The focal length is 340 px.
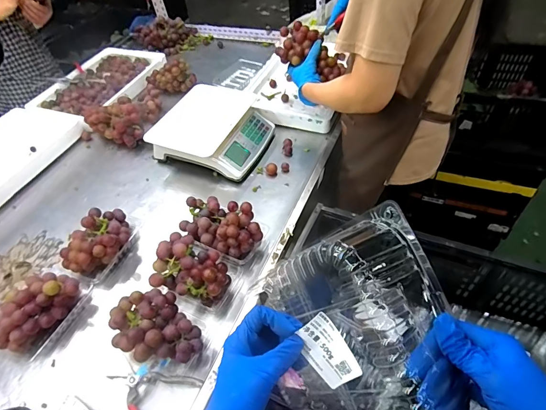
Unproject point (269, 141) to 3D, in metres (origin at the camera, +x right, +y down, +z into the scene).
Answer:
(-0.011, -0.175, 0.984)

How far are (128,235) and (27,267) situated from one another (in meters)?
0.250

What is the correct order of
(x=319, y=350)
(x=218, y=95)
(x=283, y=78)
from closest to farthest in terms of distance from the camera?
(x=319, y=350) < (x=218, y=95) < (x=283, y=78)

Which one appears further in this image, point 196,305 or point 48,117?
point 48,117

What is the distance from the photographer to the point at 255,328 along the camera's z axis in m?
0.287

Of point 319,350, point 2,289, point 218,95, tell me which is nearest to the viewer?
point 319,350

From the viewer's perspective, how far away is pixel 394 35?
64.9cm

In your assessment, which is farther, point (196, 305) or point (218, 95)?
point (218, 95)

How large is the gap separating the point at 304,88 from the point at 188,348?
2.123ft

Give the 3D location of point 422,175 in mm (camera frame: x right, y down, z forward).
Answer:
(386, -74, 912)

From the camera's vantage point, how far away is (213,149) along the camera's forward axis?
857mm

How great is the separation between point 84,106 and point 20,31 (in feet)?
1.023

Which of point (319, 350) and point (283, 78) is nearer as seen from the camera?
point (319, 350)

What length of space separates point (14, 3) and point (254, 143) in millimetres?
835

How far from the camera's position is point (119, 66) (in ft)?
4.312

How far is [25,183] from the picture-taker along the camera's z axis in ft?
3.067

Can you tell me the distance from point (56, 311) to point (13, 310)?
0.067 meters

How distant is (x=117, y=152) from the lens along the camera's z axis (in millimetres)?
1016

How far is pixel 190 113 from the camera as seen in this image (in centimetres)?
94.3

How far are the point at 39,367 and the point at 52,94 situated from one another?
37.95 inches

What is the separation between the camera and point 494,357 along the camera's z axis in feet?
0.805

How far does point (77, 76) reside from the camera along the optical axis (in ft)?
4.150

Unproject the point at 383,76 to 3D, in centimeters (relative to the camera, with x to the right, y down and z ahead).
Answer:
(21.0, -24.4, 68.7)
